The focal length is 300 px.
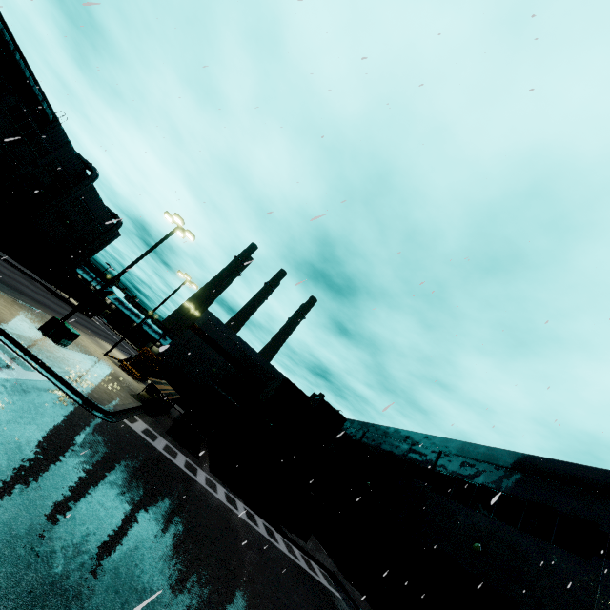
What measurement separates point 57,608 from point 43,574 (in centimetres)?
58

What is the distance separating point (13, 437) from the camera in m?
6.98

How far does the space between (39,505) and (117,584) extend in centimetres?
207

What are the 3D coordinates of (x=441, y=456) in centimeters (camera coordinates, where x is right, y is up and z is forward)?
(953, -1053, 2125)

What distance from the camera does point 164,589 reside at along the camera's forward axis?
623 centimetres

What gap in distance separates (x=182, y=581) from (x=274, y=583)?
5.57 m

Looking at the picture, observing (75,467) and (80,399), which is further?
(80,399)

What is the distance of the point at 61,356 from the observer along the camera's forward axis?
15336mm

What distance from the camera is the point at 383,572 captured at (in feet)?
59.9

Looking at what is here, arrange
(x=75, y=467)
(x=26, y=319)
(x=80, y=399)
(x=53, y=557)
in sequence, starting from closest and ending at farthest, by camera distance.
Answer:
(x=53, y=557)
(x=75, y=467)
(x=80, y=399)
(x=26, y=319)

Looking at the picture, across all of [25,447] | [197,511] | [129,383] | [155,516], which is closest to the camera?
[25,447]

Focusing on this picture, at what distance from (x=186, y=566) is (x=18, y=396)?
681 cm

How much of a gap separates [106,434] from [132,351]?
64214 mm

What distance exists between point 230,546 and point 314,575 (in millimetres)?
7823

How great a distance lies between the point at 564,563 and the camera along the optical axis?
40.1 feet

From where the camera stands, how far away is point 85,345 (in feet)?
78.7

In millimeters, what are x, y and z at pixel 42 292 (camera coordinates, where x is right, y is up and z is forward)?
(-32473, 1591, 37719)

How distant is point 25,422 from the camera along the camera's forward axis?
26.0 feet

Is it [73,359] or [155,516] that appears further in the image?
[73,359]

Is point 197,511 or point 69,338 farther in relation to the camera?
point 69,338

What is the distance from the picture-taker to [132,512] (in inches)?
314

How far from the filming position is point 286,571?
1291 centimetres

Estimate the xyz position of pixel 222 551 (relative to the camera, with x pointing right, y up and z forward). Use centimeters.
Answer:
(-269, -803, 995)
